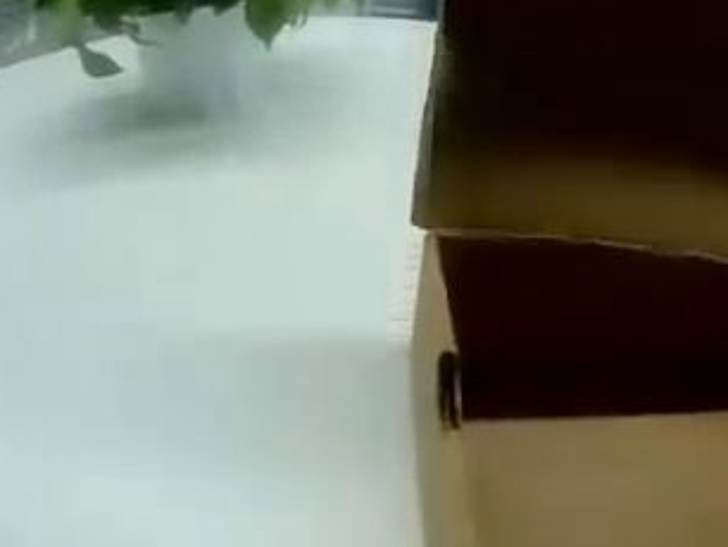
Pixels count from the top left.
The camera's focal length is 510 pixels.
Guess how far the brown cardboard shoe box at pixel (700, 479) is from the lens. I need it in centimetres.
19.2

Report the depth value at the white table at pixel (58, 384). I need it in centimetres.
25.1

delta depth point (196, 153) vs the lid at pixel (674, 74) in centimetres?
27.4

